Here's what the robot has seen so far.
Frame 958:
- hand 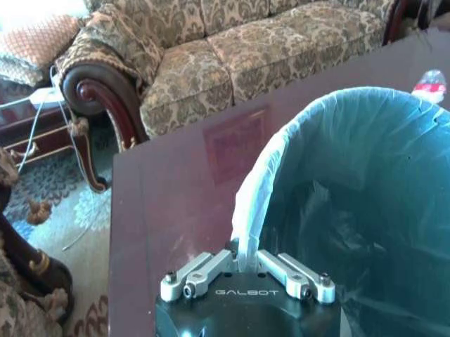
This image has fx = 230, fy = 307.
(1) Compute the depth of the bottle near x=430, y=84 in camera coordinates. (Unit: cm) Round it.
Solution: 77 centimetres.
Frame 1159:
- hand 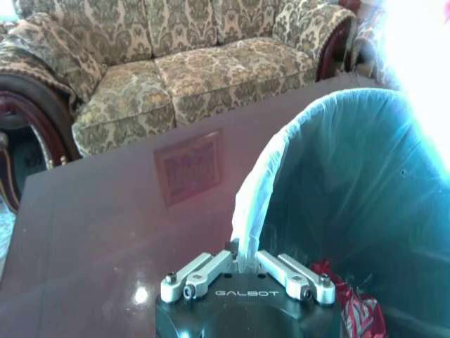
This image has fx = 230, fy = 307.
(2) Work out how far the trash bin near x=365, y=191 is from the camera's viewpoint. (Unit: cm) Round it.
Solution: 29 centimetres.
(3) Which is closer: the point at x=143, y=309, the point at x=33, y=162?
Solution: The point at x=143, y=309.
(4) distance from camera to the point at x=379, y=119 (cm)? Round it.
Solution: 25 centimetres.
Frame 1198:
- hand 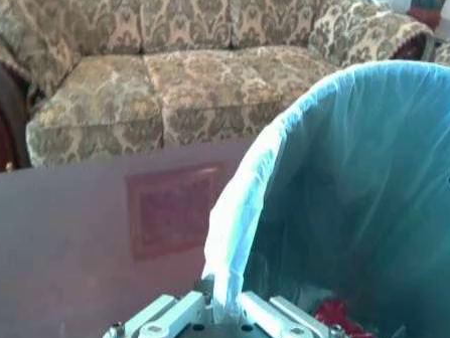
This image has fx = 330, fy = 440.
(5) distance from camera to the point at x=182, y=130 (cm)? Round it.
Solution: 137 centimetres.
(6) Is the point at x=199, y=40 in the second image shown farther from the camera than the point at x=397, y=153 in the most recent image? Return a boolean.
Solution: True
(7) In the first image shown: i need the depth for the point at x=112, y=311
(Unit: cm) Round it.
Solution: 51 centimetres.
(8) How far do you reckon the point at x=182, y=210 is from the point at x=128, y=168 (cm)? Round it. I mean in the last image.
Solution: 22 centimetres.
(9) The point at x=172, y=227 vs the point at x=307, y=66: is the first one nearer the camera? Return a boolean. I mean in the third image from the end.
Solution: True
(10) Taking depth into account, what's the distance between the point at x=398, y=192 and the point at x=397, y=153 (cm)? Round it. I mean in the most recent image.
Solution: 3 centimetres.
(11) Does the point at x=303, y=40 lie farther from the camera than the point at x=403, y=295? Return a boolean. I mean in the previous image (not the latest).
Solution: True
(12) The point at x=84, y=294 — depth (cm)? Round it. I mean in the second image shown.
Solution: 52 centimetres.
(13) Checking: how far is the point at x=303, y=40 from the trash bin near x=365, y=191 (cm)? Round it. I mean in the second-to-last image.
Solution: 167 centimetres.
